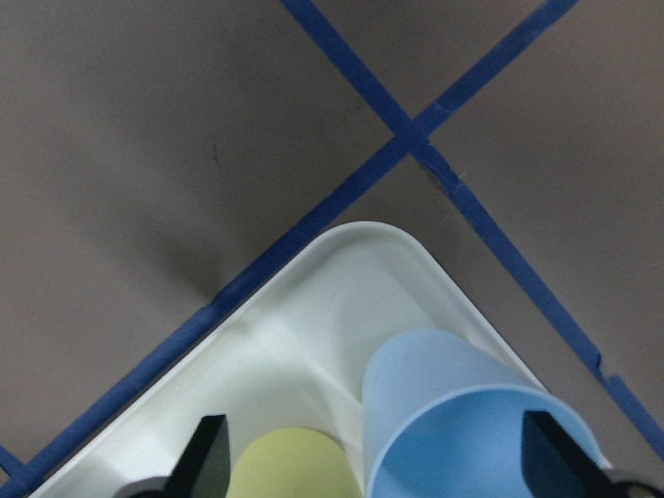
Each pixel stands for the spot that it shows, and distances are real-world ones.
The vector from the point at (254,429) to the point at (20,382) has a length of 4.3 inches.
The camera depth at the point at (256,209) is 8.4 inches.
From where the picture was taken, the point at (590,429) is about 9.8 inches away.
In camera coordinates, the point at (254,429) has a depth of 9.0 inches.
The estimated distance from the point at (209,169) to the point at (411,116) is 3.6 inches.
Along the camera's viewing axis, the point at (411,116) is 8.4 inches out.
The range from the camera to the point at (20,382) is 8.6 inches.
